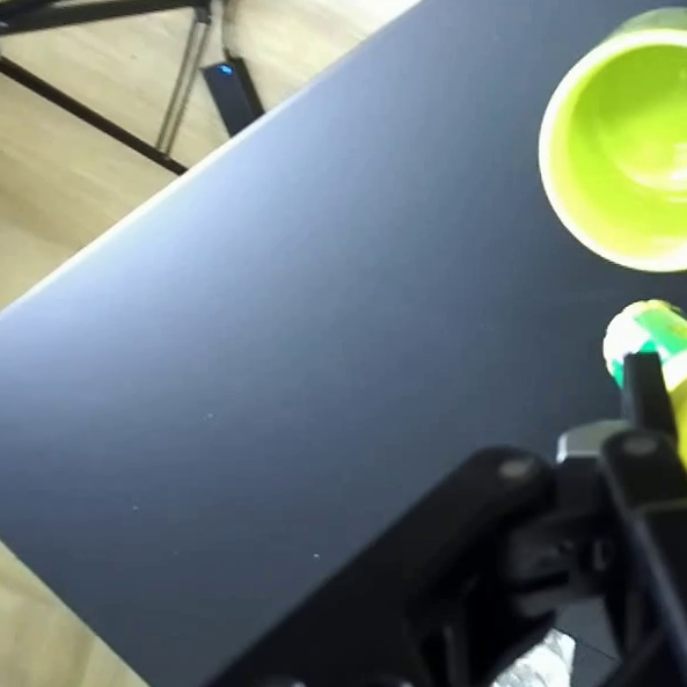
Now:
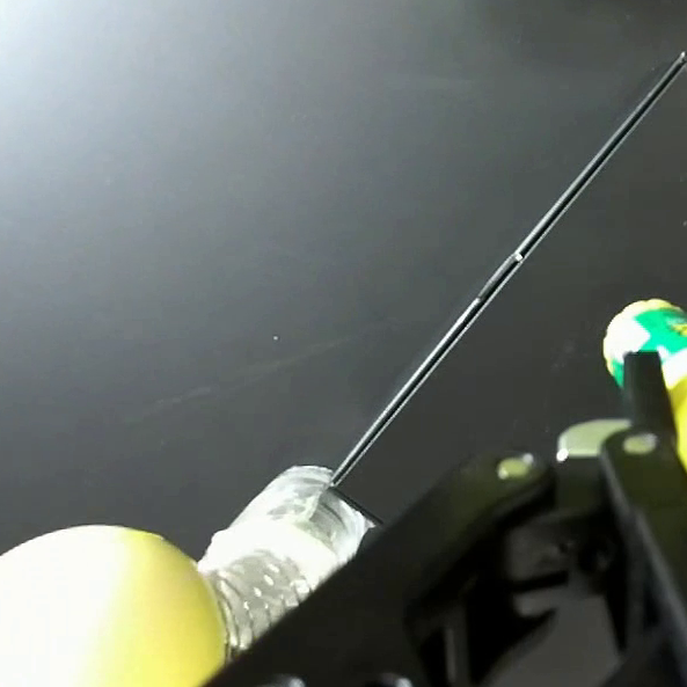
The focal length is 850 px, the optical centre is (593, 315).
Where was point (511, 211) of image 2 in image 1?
hidden
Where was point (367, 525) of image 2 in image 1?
[578, 642]
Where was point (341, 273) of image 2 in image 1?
[536, 430]
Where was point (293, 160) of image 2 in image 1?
[489, 355]
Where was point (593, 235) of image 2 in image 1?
out of view
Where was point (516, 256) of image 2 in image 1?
hidden
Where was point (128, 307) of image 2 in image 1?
[390, 460]
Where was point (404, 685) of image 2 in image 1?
on the gripper
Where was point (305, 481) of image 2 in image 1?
hidden
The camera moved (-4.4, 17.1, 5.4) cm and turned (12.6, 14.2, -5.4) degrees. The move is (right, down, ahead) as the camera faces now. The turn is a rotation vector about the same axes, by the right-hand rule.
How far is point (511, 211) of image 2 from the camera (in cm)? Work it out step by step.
Same point in image 1: hidden, so can't triangulate
Estimated depth: about 36.5 cm
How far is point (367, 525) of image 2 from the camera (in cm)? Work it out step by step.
Same point in image 1: (578, 642)
Lens distortion: small
Without the rotation = (578, 642) rotated by (-12.6, -14.2, 5.4) degrees = (299, 888)
Disparity in y = 888 - 525 = 363 px
Pixels from centre = 888 - 315 = 573 px
Depth = (focal length * move down - pixels from centre * move ahead) / disparity = (850 * 17.1 - 573 * 5.4) / 363 = (14535 - 3094.2) / 363 = 11440.8 / 363 = 31.5 cm
